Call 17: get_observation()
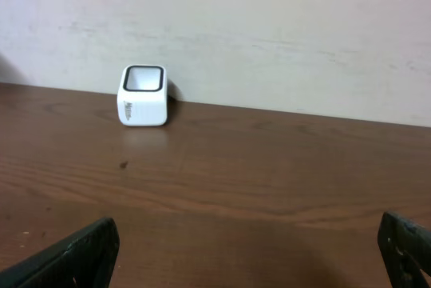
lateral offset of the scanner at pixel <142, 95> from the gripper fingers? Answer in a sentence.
The lateral move that lines the hand up with the scanner at pixel <142, 95> is 18.3 centimeters to the left.

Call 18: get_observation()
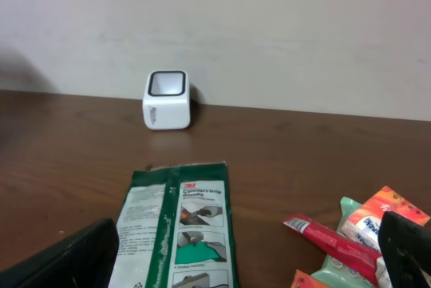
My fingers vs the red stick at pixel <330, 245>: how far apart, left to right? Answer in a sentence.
The TCP must translate sideways to align with the red stick at pixel <330, 245>, by 8.8 centimeters to the right.

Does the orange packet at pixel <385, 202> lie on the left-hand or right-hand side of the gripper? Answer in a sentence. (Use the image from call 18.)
To reach the orange packet at pixel <385, 202>, the hand has to go right.

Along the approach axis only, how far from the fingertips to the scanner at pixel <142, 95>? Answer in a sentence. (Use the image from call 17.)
Along where the gripper points, the separation between its tips and the scanner at pixel <142, 95> is 38.1 centimeters.

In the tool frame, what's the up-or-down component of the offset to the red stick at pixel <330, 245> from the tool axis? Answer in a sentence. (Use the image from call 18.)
Measured in the wrist cam image, the red stick at pixel <330, 245>'s vertical distance from the end effector's aim line is 13.5 centimeters down.

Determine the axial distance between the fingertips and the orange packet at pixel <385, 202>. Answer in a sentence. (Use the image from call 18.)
Looking down the gripper's axis, the fingertips are behind the orange packet at pixel <385, 202> by 15.2 centimeters.

